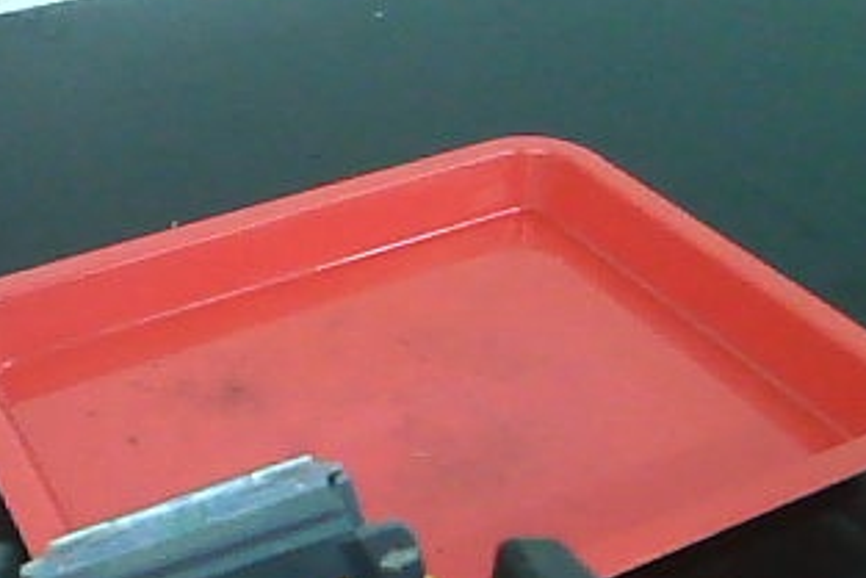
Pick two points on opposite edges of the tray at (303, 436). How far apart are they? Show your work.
Real size ≈ 33.0 cm
Edges: (15, 517), (809, 295)
Size in the image = sqrt((809 - 15)^2 + (517 - 295)^2) = 824 px
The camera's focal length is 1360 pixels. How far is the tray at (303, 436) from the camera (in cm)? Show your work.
Depth = focal length * real size / size in the image = 1360 * 33.0 / 824 = 54.5 cm
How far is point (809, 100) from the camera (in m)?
0.782
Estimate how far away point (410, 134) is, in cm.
76.3
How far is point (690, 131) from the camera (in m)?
0.756
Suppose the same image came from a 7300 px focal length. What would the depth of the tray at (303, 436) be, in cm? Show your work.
Depth = focal length * real size / size in the image = 7300 * 33.0 / 824 = 292.4 cm
